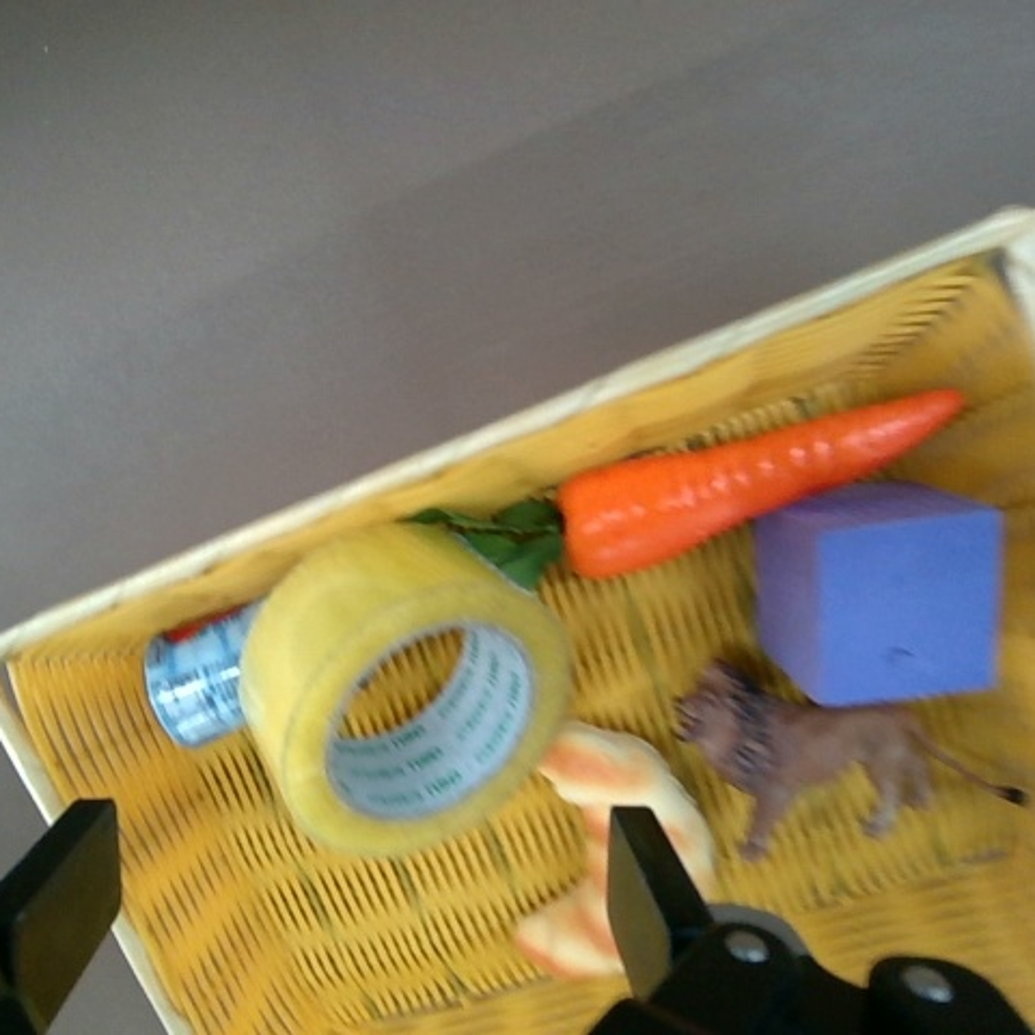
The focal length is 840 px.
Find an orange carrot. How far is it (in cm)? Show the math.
Location: (639, 512)
Endpoints: (566, 534), (950, 419)
Size in the image = √((950 - 566)² + (534 - 419)²) = 401 px
Real size ≈ 13.6 cm
Depth = focal length × real size / size in the image = 840 × 13.6 / 401 = 28.5 cm
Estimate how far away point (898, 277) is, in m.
0.256
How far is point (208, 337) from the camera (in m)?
0.337
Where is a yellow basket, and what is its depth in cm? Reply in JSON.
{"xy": [251, 928], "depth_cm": 38.7}
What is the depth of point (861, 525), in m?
0.273
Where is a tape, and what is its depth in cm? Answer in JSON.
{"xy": [393, 792], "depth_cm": 30.8}
